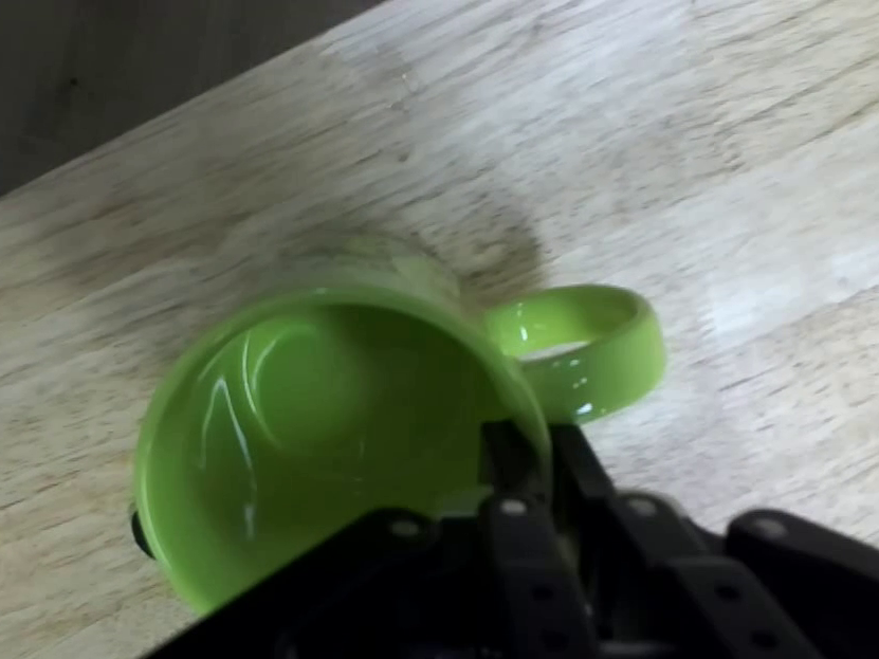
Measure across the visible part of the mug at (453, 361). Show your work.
Physical size ≈ 13.2 cm
Edges: (133, 483), (633, 293)
Size in the image = sqrt((633 - 133)^2 + (483 - 293)^2) = 535 px
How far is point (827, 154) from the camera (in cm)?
23.2
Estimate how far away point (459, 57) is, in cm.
22.3
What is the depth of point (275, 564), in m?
0.196
